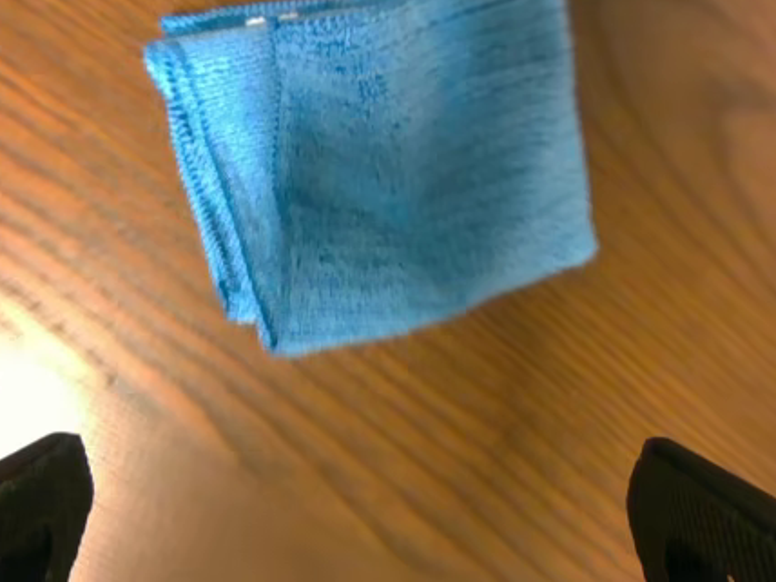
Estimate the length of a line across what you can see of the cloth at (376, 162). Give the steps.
Physical size ≈ 14.5 cm
Edge pixels: (188, 192), (578, 131)
Size in the image = √((578 − 188)² + (192 − 131)²) = 395 px
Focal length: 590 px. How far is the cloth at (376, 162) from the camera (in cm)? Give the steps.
Distance from the camera = focal length × physical size / size in the image = 590 × 14.5 / 395 = 21.7 cm
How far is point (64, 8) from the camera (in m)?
0.21
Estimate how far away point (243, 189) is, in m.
0.19
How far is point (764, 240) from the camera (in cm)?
28.5
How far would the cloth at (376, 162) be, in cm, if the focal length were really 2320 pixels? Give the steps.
Distance from the camera = focal length × physical size / size in the image = 2320 × 14.5 / 395 = 85.2 cm
